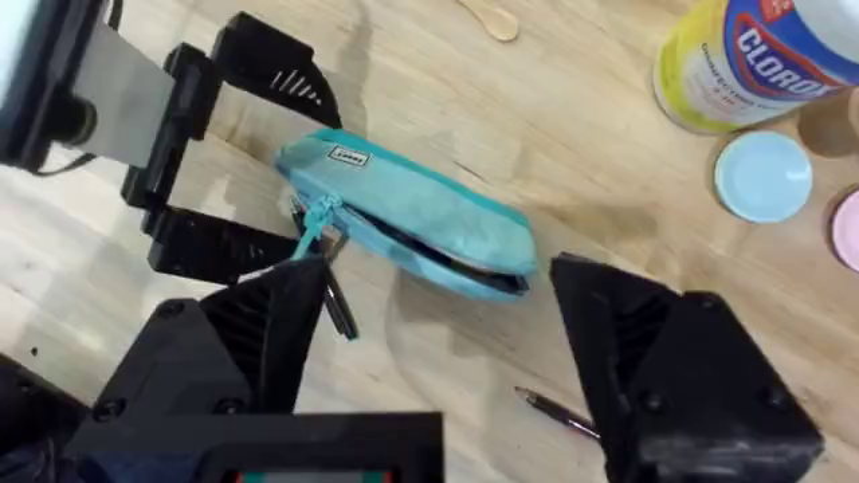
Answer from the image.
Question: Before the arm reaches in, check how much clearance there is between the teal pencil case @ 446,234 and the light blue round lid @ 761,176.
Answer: 6.6 inches

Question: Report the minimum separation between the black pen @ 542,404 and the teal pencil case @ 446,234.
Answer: 4.0 inches

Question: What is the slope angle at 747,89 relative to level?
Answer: 90 deg

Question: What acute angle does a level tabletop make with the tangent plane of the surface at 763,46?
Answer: 89 deg

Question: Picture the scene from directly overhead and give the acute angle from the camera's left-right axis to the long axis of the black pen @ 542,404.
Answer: 28 deg

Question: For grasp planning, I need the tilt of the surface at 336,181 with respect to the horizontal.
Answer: 62 deg

